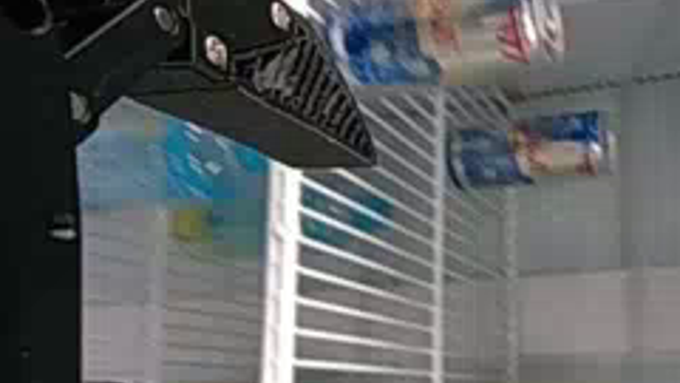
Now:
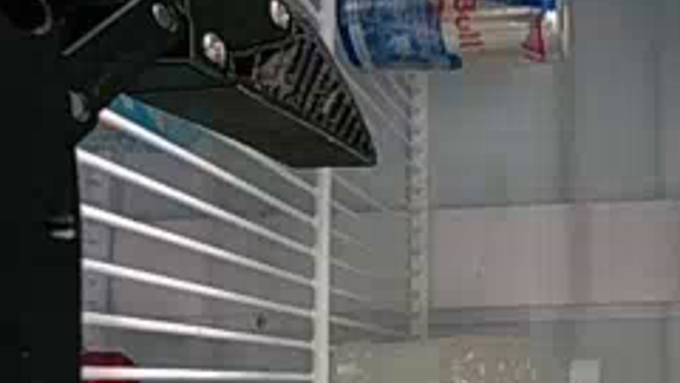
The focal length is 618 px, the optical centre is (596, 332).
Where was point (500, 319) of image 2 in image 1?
[574, 363]
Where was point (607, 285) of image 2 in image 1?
[659, 335]
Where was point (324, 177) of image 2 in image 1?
[437, 275]
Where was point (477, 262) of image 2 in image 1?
[556, 318]
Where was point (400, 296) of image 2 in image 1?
[497, 346]
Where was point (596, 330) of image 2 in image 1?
[652, 371]
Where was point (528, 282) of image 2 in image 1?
[596, 333]
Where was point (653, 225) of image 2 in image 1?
out of view
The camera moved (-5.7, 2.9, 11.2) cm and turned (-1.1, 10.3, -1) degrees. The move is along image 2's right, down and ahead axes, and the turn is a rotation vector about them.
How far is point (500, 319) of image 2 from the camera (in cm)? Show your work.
In image 1: (574, 363)
Lens distortion: small
Without the rotation = (574, 363) rotated by (1.1, -10.3, 1) degrees = (460, 350)
Disparity in x = 460 - 500 = -40 px
Pixels from centre = 460 - 596 = -136 px
Depth = (focal length · move right - pixels from centre · move ahead) / disparity = (618 · (-5.7) - (-136) · 11.2) / (-40) = (-3522.6 - (-1523.2)) / (-40) = -1999.4 / (-40) = 50.0 cm
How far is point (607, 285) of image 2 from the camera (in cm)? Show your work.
In image 1: (659, 335)
Lens distortion: small
Without the rotation = (659, 335) rotated by (1.1, -10.3, 1) degrees = (548, 323)
Disparity in x = 548 - 607 = -59 px
Pixels from centre = 548 - 596 = -48 px
Depth = (focal length · move right - pixels from centre · move ahead) / disparity = (618 · (-5.7) - (-48) · 11.2) / (-59) = (-3522.6 - (-537.6)) / (-59) = -2985 / (-59) = 50.6 cm
